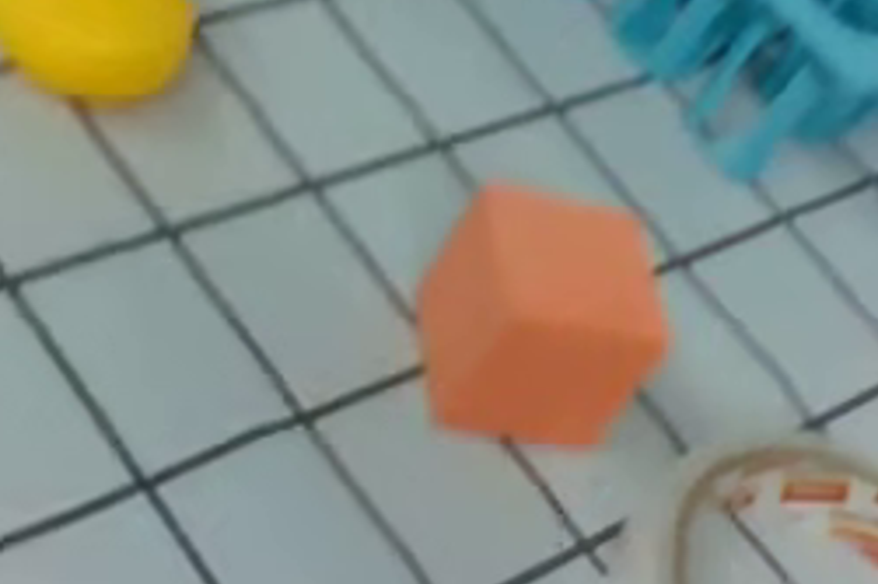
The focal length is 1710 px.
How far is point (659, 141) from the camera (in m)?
0.523
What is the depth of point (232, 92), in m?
0.464
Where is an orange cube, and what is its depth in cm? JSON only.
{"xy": [536, 298], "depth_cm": 41.3}
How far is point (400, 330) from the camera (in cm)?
44.4
